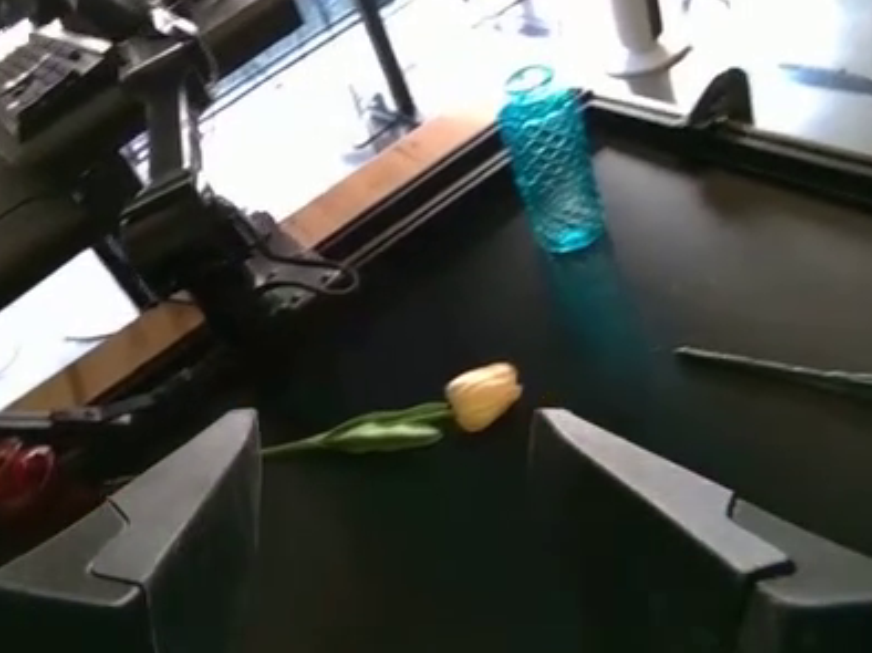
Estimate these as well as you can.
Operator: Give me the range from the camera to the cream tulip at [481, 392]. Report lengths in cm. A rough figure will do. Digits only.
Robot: 45
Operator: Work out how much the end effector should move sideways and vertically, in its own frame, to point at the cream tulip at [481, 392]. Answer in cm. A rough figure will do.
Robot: 8 to the right, then 14 down
